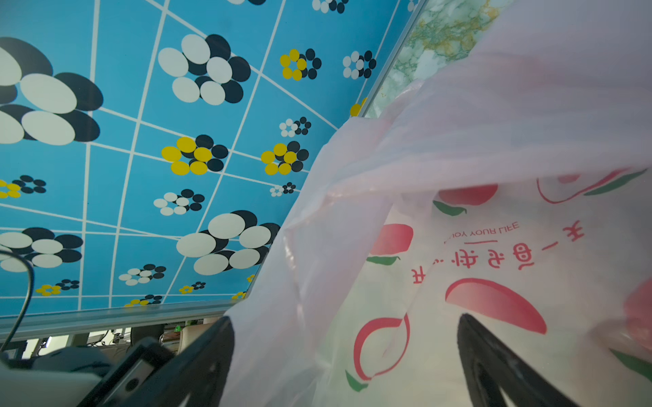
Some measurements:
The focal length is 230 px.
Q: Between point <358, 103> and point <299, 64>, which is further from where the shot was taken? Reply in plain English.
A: Point <358, 103> is deeper.
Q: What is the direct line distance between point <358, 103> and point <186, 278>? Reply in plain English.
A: About 59.3 cm apart.
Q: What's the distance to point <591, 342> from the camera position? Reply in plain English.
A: Around 13.0 cm.
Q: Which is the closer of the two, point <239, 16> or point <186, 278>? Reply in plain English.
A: Should be point <239, 16>.
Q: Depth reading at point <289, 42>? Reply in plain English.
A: It's 37.9 cm away.
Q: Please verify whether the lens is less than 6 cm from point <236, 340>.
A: no
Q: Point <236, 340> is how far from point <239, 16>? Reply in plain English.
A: Estimated: 39.8 cm.
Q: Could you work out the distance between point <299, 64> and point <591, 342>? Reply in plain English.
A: Looks like 46.2 cm.
